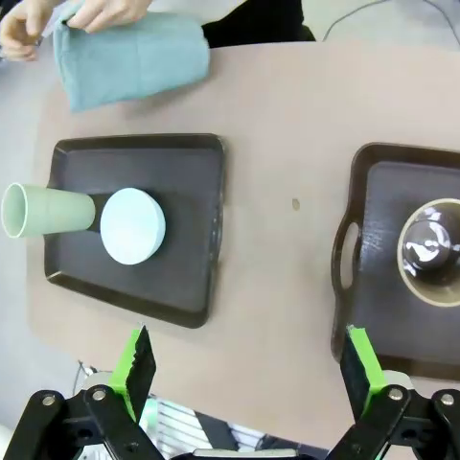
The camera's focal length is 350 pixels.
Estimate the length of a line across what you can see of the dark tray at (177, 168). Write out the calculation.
Real size ≈ 31.7 cm
Opposite edges: (129, 309), (138, 136)
Size in the image = √((138 - 129)² + (309 - 136)²) = 173 px
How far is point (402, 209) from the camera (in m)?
0.401
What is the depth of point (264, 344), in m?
0.508
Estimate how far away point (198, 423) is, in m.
0.726
